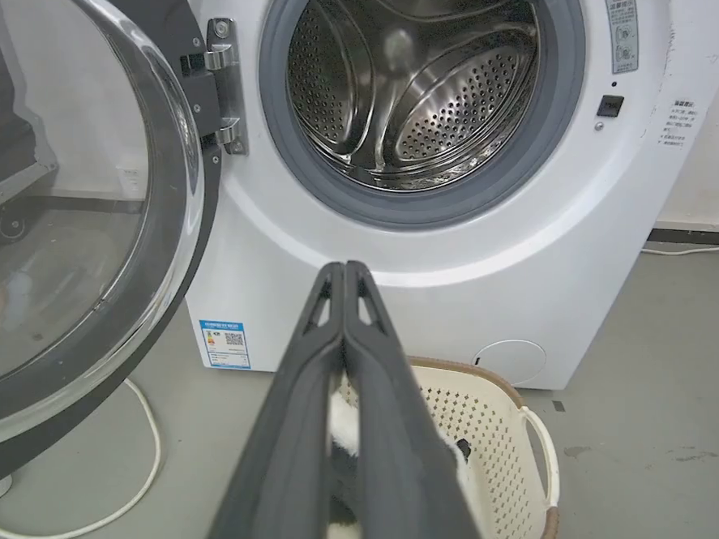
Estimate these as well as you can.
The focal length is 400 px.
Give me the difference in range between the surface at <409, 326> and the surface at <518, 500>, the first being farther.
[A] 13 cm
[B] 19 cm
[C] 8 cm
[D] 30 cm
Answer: A
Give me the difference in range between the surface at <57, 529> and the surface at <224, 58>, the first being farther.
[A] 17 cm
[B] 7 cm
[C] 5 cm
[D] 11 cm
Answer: D
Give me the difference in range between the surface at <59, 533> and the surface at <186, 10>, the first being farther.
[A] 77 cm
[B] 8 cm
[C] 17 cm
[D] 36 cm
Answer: C
